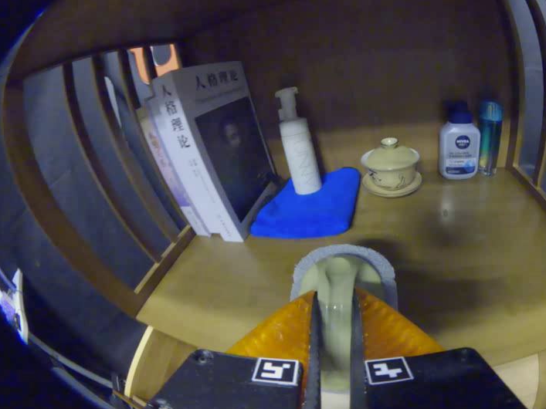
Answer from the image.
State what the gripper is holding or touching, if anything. The gripper's jaws are around a pale green object that rests on a round grey pad.
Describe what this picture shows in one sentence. A gripper with orange fingers reaches into a wooden shelf holding books, a pump bottle on a blue cloth, a lidded tea bowl on a saucer and two small bottles, with a pale green object between its jaws.
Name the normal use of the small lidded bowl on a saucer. Brewing and drinking tea
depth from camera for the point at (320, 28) 26.6 cm
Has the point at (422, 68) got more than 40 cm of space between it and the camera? nope
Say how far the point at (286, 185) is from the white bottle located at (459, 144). 28.6 cm
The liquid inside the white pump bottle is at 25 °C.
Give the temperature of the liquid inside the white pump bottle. 25 °C
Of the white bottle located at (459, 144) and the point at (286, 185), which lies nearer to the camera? the white bottle located at (459, 144)
